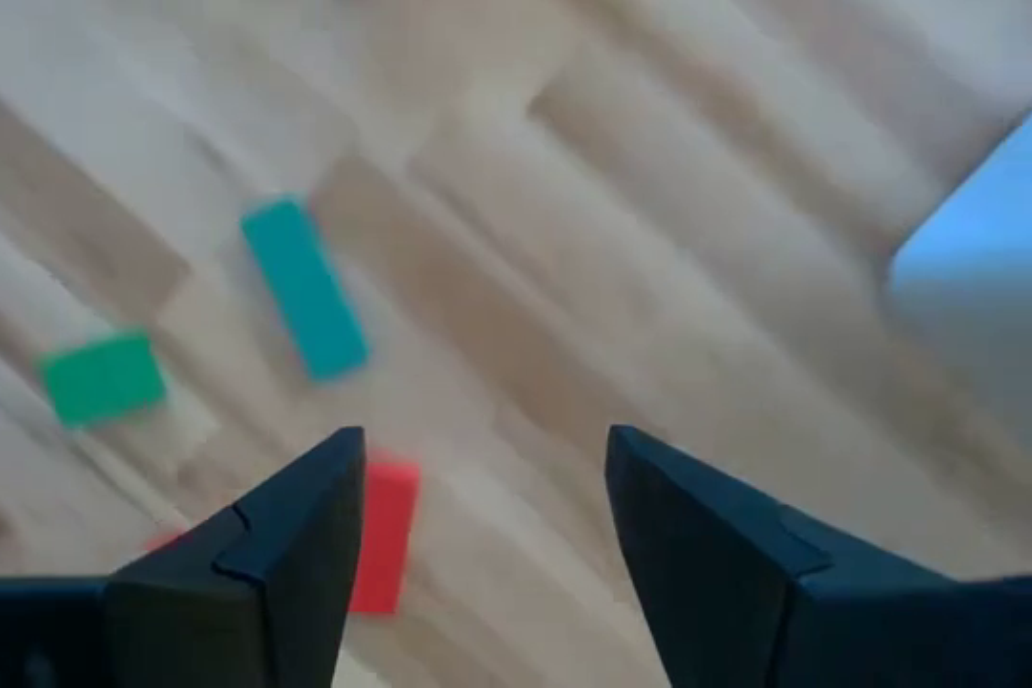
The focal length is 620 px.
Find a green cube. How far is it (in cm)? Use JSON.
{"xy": [102, 375], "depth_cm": 23.8}
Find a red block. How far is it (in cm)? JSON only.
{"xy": [390, 488], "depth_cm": 26.2}
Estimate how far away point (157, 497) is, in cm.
27.2
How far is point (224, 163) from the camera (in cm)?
25.6
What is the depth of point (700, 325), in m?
0.256
